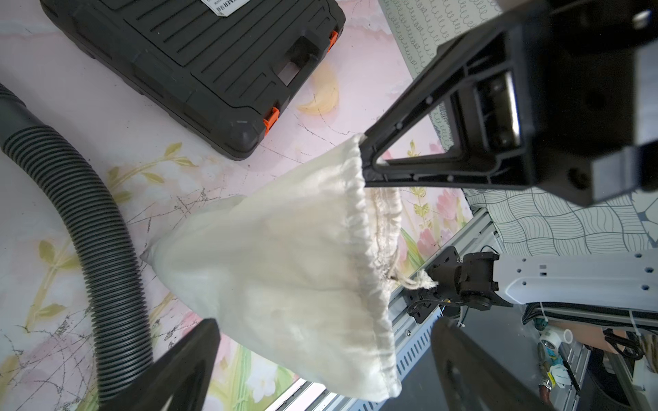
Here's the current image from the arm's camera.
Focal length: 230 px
Which way is the black ribbed tool case at column 206, row 63 from the gripper, left or right? Reply in plain English. -> Compared with the jaws, the black ribbed tool case at column 206, row 63 is off to the left.
What advance is still needed to bring the fingertips level with the black ribbed tool case at column 206, row 63? Reply in plain English. -> The fingertips would draw even with the black ribbed tool case at column 206, row 63 after a forward move of 28.9 cm.
